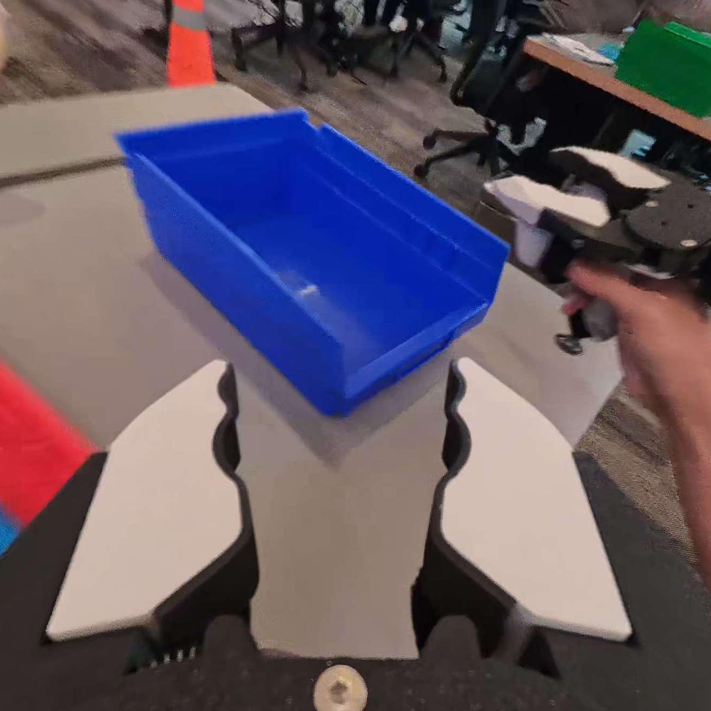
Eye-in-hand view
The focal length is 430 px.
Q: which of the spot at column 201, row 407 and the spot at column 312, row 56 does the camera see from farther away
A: the spot at column 312, row 56
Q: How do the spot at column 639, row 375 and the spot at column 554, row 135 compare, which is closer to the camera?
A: the spot at column 639, row 375
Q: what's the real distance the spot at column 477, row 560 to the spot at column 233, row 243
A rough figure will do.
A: 29 cm
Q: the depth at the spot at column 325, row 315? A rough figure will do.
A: 43 cm
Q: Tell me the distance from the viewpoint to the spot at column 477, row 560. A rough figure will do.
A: 7 cm
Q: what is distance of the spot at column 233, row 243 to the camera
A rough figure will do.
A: 31 cm
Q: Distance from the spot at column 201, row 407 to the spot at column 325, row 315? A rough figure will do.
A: 34 cm
